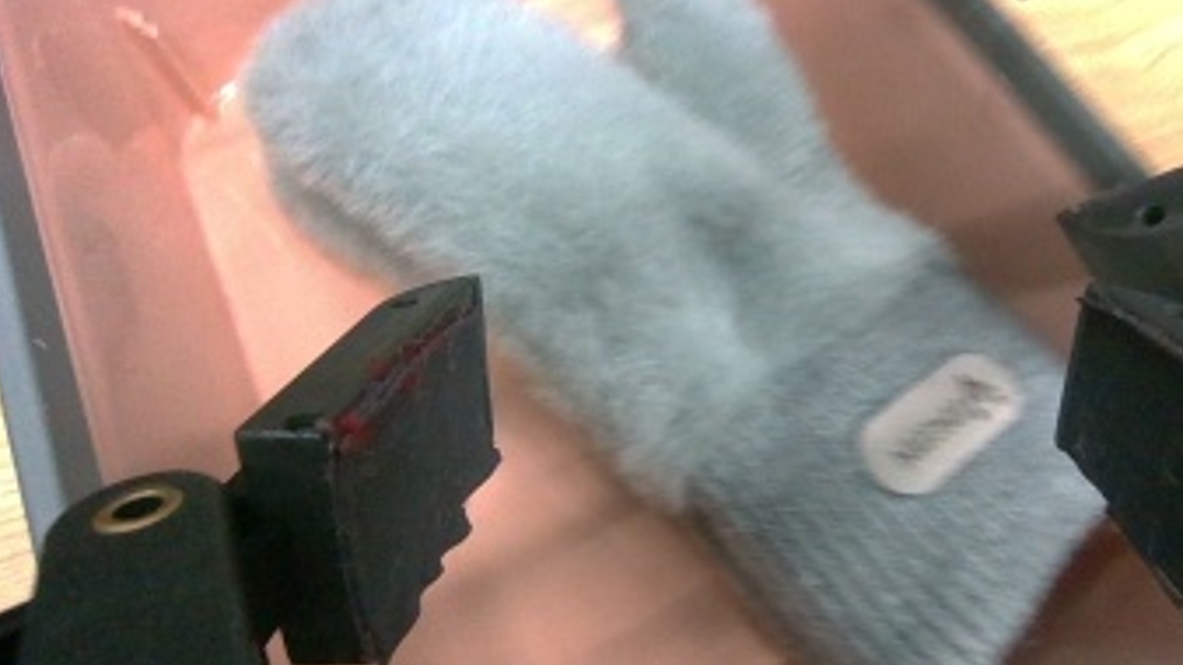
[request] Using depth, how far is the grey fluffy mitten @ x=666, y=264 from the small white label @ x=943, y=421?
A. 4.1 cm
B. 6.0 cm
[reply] B
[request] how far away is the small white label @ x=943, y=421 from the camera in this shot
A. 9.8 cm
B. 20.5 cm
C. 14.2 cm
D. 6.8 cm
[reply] C
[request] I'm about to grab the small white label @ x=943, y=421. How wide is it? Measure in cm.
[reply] 1.6 cm.
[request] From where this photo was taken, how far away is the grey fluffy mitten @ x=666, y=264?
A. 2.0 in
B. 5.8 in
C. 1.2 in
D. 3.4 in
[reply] B
